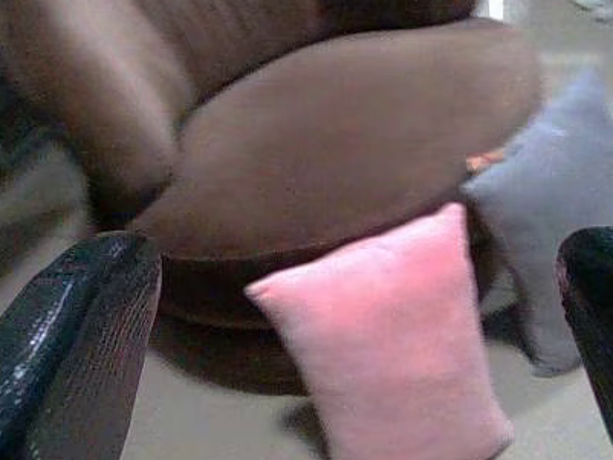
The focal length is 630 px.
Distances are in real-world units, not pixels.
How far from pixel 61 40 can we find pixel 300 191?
14.63 inches

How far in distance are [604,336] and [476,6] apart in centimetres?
115.6

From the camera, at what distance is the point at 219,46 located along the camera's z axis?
1079 millimetres

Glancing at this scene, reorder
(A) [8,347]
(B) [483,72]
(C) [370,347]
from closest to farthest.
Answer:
(A) [8,347] < (C) [370,347] < (B) [483,72]

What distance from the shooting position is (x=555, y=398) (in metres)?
0.911

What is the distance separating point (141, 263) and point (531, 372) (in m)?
0.949

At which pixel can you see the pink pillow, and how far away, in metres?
[385,353], 0.722 metres

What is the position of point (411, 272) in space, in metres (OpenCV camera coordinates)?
(0.120, 0.048, 0.718)

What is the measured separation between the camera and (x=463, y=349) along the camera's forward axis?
2.463 ft

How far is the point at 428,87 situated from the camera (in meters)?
0.900

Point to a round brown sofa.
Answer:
(275,63)

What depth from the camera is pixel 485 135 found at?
0.838m

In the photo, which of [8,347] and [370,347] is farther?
[370,347]

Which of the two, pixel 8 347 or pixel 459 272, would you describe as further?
pixel 459 272

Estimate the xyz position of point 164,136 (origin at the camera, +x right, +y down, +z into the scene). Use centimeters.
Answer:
(-20.7, -13.6, 90.9)

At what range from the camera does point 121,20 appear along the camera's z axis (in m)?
0.946

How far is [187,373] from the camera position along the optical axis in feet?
3.624

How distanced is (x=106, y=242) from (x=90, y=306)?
16 millimetres

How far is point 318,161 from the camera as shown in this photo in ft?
2.727
